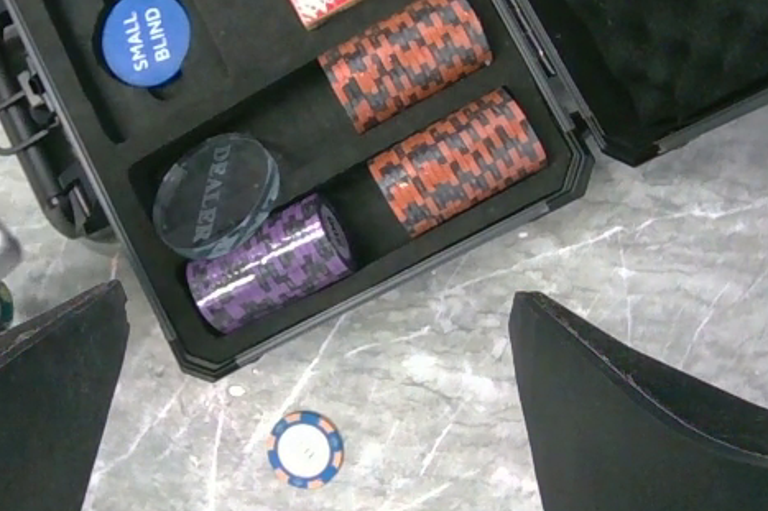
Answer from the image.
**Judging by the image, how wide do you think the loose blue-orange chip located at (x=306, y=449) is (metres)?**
0.040

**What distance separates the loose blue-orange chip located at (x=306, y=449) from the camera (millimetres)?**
375

